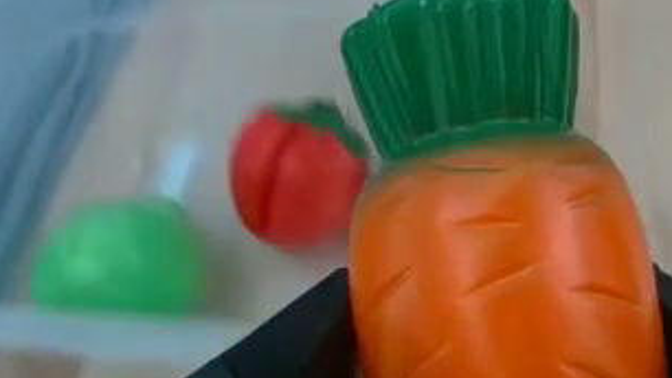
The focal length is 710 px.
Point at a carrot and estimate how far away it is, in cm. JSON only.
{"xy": [501, 286], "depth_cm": 7.7}
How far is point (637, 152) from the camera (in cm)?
23.7
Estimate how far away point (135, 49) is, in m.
0.33
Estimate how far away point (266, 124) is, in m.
0.22
